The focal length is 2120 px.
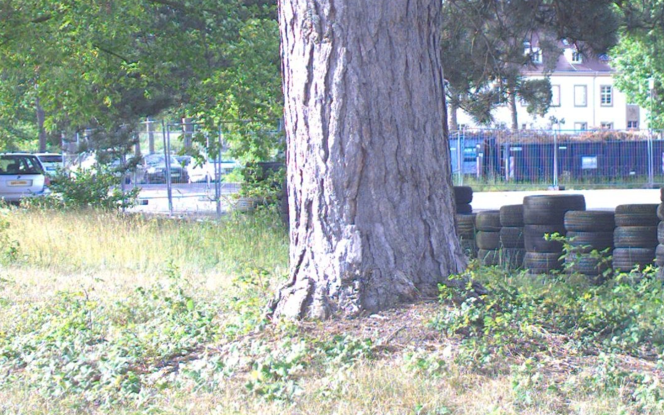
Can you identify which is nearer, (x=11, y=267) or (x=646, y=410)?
(x=646, y=410)

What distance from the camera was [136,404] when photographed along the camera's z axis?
10.0 meters

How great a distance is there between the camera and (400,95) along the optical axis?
38.0 ft

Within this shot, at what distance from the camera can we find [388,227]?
11.6 metres

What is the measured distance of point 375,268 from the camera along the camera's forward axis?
11517mm

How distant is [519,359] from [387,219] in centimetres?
158

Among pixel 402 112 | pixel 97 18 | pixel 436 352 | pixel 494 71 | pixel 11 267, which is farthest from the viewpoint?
pixel 97 18

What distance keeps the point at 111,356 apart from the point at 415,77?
7.36 ft

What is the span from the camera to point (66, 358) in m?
12.5

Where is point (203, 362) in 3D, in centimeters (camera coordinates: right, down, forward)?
(-68, 82, 1133)

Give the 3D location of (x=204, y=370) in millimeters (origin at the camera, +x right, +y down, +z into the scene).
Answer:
(-646, 822, 10780)

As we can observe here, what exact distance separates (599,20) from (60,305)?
5.63 m

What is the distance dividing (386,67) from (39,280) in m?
8.02

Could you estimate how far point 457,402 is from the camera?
31.3 ft

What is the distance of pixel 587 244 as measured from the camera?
19881mm

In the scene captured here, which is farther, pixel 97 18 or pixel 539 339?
pixel 97 18

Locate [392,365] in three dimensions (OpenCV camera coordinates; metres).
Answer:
(0.30, 0.77, 10.47)

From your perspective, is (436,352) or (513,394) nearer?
(513,394)

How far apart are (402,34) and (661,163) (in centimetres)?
6302

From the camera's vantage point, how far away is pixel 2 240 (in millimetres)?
22625

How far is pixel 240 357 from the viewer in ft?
36.8

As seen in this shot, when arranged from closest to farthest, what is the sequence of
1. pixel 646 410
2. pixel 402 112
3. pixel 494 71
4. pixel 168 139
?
pixel 646 410, pixel 402 112, pixel 494 71, pixel 168 139

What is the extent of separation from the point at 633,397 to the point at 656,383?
33 cm
